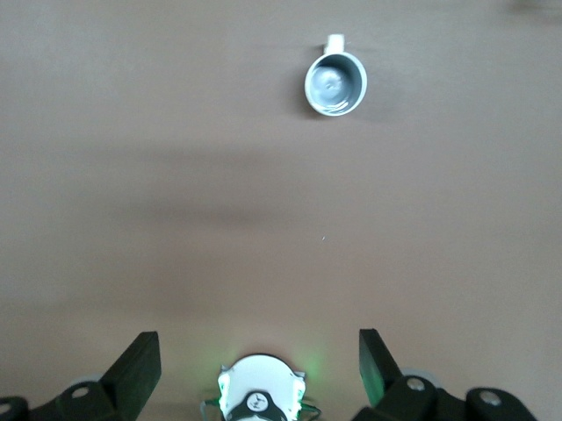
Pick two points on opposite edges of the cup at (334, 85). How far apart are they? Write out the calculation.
Physical span ≈ 10.1 cm
Edge pixels: (319, 111), (353, 55)
Apparent span = √((353 - 319)² + (111 - 55)²) = 66 px
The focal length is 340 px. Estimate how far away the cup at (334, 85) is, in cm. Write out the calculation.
Depth = focal length · physical span / apparent span = 340 · 10.1 / 66 = 52.0 cm
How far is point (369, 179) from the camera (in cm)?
59.7
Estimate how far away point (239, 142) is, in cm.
58.5
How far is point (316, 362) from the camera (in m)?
0.721
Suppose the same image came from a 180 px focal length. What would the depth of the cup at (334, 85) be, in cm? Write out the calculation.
Depth = focal length · physical span / apparent span = 180 · 10.1 / 66 = 27.5 cm
